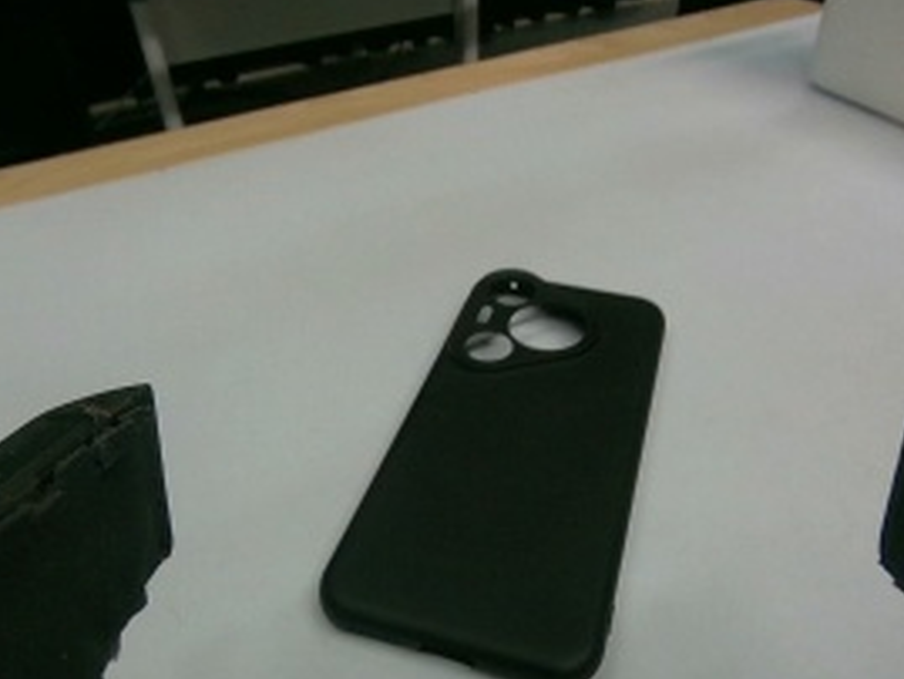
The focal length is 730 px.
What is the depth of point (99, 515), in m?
0.075
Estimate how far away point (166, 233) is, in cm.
34.9
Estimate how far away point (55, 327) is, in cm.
29.7
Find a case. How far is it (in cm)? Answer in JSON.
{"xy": [502, 475], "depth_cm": 22.3}
